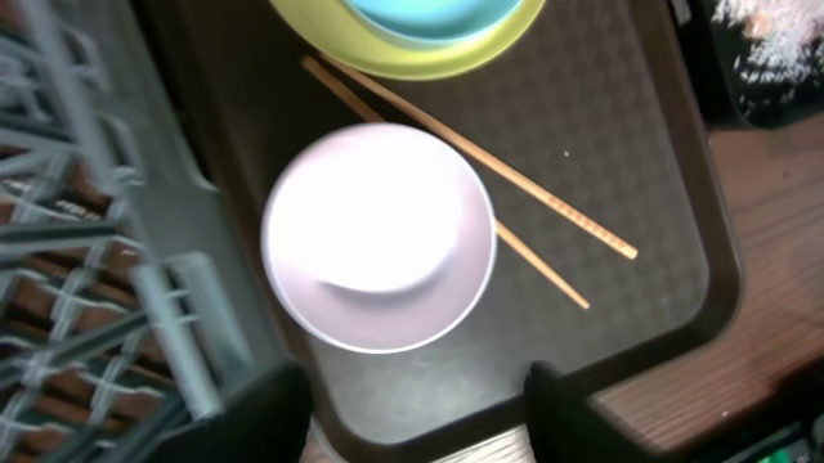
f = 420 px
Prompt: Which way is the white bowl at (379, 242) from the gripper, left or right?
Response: From what I can see, left.

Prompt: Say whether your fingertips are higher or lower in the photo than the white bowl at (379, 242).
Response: The fingertips are lower in the photo.

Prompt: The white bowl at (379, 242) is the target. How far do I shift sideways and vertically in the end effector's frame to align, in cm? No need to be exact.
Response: In gripper coordinates, pointing the fingers straight at the white bowl at (379, 242) calls for a shift of 2cm to the left and 5cm down.

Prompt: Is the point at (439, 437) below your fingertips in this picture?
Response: Yes.

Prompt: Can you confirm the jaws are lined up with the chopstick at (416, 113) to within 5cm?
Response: Yes

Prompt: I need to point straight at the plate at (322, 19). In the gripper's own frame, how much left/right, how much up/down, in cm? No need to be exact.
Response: Aligning the claw with the plate at (322, 19) in gripper coordinates takes 6cm to the left and 8cm up.

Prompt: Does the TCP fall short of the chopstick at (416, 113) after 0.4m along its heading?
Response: No

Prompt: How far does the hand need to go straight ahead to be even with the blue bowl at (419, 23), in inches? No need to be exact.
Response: That'd be 9in.

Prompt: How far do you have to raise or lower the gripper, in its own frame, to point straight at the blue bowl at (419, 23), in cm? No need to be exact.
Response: The up/down move of the end effector in its own frame that lines it up with the blue bowl at (419, 23) is 7cm up.

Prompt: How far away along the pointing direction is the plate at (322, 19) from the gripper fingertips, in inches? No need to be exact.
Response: 8in more.

